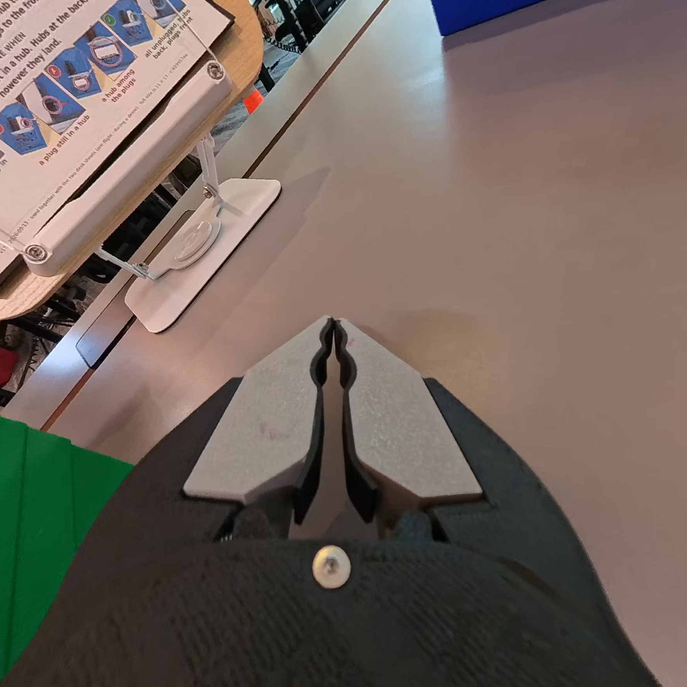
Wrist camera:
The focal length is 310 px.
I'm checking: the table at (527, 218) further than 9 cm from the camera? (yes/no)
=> yes
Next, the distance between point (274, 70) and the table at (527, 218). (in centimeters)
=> 491 cm
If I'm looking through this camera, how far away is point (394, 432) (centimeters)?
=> 8 cm
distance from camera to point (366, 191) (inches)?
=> 11 in
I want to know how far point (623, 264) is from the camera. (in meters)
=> 0.15 m
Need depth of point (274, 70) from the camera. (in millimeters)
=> 3797 mm
